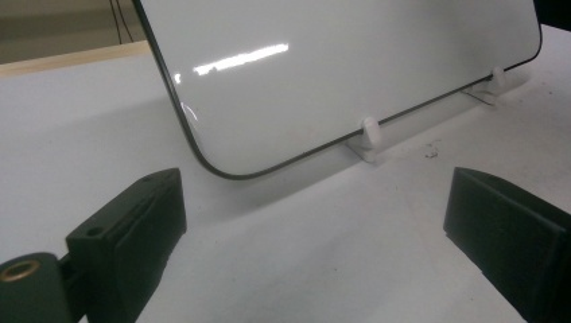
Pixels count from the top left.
### Where along the depth axis is the bench located at column 303, row 269, counting from the camera? No need to be exact.
around 7 inches

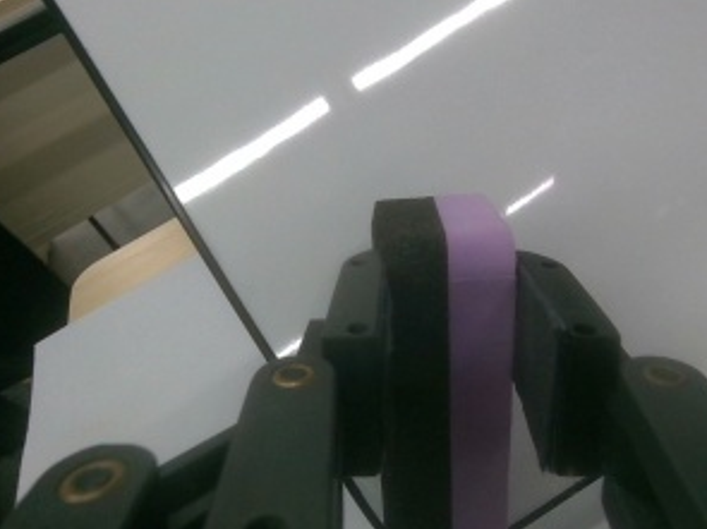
### Where along the depth axis is the eraser located at column 456, row 369, counting from the camera? No need to be exact.
around 4 inches

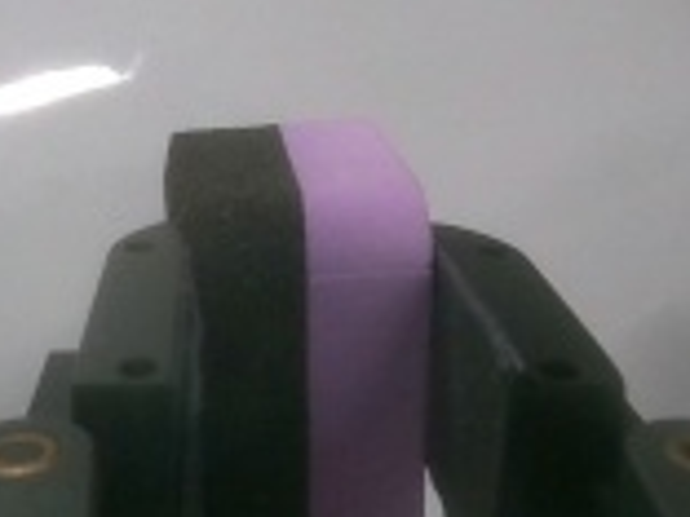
### Where along the depth axis is the spot at column 196, row 24, counting from the camera? No need to be exact.
around 9 inches

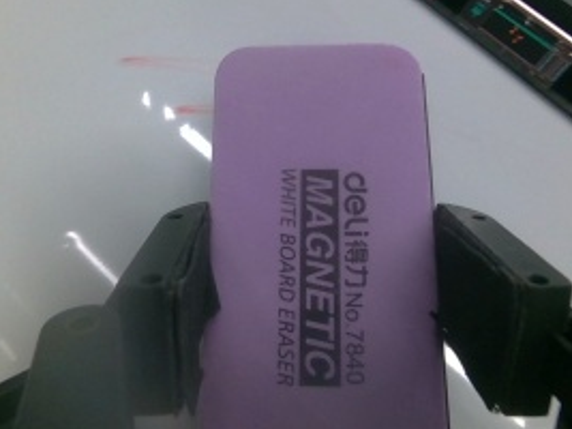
### Where along the depth axis is the spot at column 260, row 260, counting from the camera? No need to be exact.
around 4 inches

